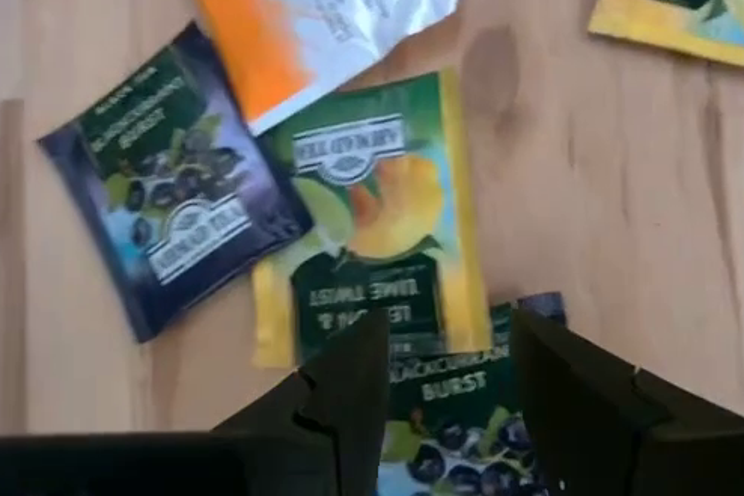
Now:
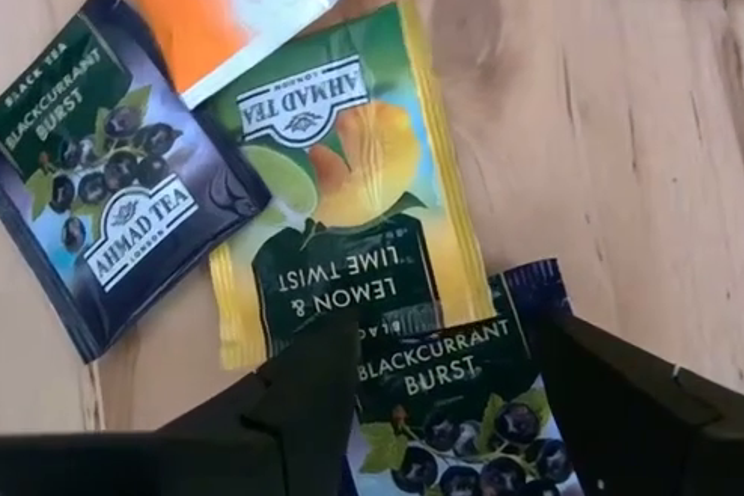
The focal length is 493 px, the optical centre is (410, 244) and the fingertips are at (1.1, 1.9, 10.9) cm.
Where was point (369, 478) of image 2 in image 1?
[387, 467]
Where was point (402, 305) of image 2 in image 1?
[414, 330]
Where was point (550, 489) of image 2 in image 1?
[540, 492]
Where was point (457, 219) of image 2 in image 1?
[468, 261]
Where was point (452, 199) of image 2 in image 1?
[466, 245]
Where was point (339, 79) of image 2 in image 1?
[382, 131]
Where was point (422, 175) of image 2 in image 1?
[443, 222]
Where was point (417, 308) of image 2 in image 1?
[426, 334]
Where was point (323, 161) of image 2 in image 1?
[361, 199]
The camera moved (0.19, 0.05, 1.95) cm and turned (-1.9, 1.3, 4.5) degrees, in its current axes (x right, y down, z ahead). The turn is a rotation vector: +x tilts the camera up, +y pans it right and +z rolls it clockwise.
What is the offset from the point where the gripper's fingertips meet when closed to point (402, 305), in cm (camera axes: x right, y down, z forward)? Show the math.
Same point in image 1: (414, 330)
Lens distortion: too large to triangulate
Depth by eye ≈ 10.7 cm
Right of the camera = (x - centre x) * depth / focal length = (402 - 410) * 10.7 / 493 = -0.2 cm
Down from the camera = (y - centre y) * depth / focal length = (305 - 244) * 10.7 / 493 = 1.3 cm
From the fingertips = (right, down, depth) - fingertips = (-0.2, 1.3, 10.7) - (1.1, 1.9, 10.9) = (-1.3, -0.6, -0.2) cm
If I closed now, would that point be between the fingertips? yes
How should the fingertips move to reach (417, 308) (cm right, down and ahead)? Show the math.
Same point in image 1: (426, 334)
Lens distortion: small
With the camera's turn undone = (426, 334) rotated by (1.9, -1.3, -4.5) degrees = (421, 316)
Disparity in y = 316 - 308 = 8 px, too small to triangulate
Depth by eye ≈ 10.6 cm
Right of the camera = (x - centre x) * depth / focal length = (417 - 410) * 10.6 / 493 = 0.2 cm
Down from the camera = (y - centre y) * depth / focal length = (308 - 244) * 10.6 / 493 = 1.4 cm
From the fingertips = (right, down, depth) - fingertips = (0.2, 1.4, 10.6) - (1.1, 1.9, 10.9) = (-0.9, -0.5, -0.3) cm
If I closed now, would that point be between the fingertips? yes
